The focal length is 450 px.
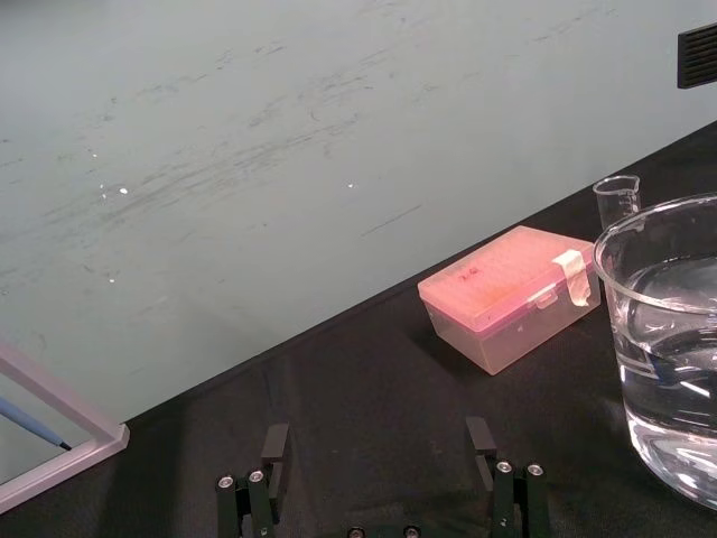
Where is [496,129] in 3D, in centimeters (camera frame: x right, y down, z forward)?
(22.3, -23.2, 73.6)

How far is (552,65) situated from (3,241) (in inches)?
32.79

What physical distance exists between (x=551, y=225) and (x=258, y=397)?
0.331 metres

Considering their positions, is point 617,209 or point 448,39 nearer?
point 617,209

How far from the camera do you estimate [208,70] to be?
1.827 feet

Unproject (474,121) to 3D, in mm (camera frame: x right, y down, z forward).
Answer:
(181, -239, 717)

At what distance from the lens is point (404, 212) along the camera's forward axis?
729 mm

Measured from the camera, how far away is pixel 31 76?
494 millimetres

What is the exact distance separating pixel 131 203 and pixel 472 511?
54.7cm

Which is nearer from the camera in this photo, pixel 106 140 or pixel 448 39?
pixel 106 140

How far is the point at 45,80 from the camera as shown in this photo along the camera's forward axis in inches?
19.65

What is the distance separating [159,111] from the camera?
55.3cm

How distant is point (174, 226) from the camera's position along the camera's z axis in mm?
613

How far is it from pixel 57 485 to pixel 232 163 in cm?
41.3

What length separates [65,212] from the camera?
555 millimetres

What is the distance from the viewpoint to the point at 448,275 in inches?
12.94

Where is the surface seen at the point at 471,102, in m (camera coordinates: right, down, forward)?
(0.172, -0.264, 0.702)

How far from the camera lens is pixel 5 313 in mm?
580

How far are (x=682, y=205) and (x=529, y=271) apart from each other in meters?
0.115

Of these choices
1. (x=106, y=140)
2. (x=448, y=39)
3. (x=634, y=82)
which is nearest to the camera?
(x=106, y=140)

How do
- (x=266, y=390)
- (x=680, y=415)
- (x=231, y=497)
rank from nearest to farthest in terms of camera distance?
(x=231, y=497) < (x=680, y=415) < (x=266, y=390)

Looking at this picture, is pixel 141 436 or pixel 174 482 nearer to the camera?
pixel 174 482

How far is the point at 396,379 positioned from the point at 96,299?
19.07 inches
